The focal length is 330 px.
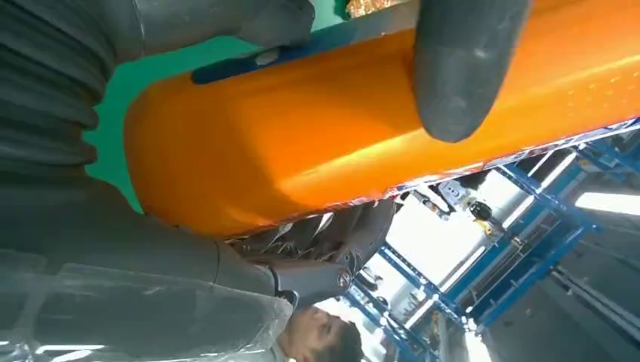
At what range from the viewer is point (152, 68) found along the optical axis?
0.262m

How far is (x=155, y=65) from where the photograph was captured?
0.264m

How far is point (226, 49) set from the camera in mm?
312

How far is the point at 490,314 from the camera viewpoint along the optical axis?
2.540 m
